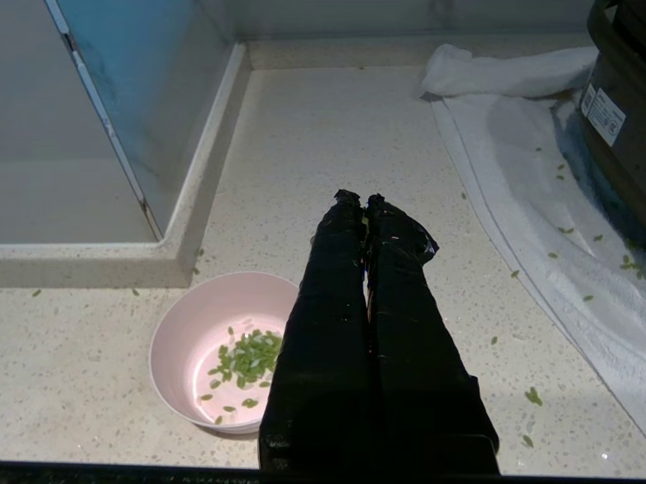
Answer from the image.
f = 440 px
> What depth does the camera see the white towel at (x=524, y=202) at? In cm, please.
~43.8 cm
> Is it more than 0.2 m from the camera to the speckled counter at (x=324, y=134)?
Yes
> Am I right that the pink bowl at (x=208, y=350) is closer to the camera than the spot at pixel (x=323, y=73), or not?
Yes
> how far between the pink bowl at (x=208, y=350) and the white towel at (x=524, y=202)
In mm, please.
~329 mm
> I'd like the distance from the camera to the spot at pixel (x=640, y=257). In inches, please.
~15.0 in
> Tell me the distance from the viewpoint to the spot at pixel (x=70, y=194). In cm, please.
~32.8 cm
